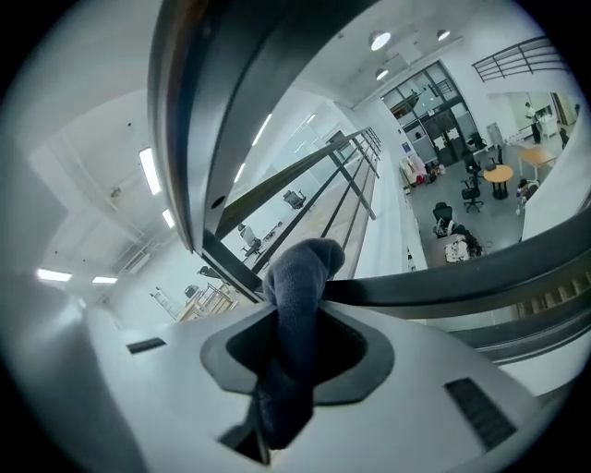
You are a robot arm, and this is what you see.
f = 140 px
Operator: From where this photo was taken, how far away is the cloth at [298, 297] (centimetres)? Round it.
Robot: 10 cm.
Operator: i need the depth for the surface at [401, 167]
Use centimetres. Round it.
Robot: 560 cm.
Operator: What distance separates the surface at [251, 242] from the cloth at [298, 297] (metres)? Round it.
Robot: 4.27 m.
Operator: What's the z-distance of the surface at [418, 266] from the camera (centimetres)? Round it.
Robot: 269 cm.
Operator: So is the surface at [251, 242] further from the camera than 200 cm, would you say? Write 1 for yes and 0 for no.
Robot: 1
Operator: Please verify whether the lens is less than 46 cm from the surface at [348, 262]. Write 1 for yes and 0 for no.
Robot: 0
